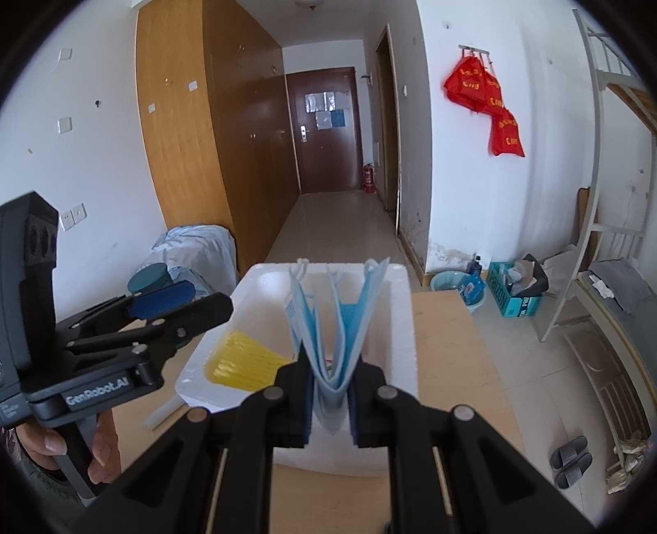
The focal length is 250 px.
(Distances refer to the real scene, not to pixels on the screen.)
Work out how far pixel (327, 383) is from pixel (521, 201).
179 centimetres
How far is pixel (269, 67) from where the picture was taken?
211 centimetres
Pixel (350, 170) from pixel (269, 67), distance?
199 centimetres
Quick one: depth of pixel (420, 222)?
159 centimetres
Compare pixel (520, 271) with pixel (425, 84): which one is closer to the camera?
pixel (425, 84)
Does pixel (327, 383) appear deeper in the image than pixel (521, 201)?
no
